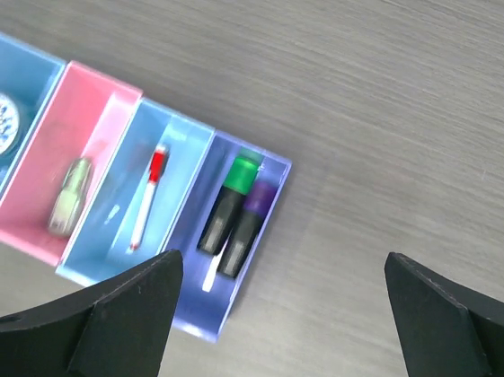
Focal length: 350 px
Along the gripper's axis, how far is the purple bin at 202,314 ahead of the jaws? A rough figure will do. about 7 cm
Along the gripper's axis, how far is the red-capped marker at 148,198 ahead of the jaws? A rough figure will do. about 16 cm
Along the gripper's axis, how far is the green-black at 229,202 ahead of the jaws? A rough figure will do. about 16 cm
State the lateral offset of the green-black at 229,202 with respect to the gripper tips. A rough figure will do. 6 cm left
Checking alignment with the purple bin at 202,314: does the arm go left or right? left
hmm, the red-capped marker at 148,198... left of my hand or right? left
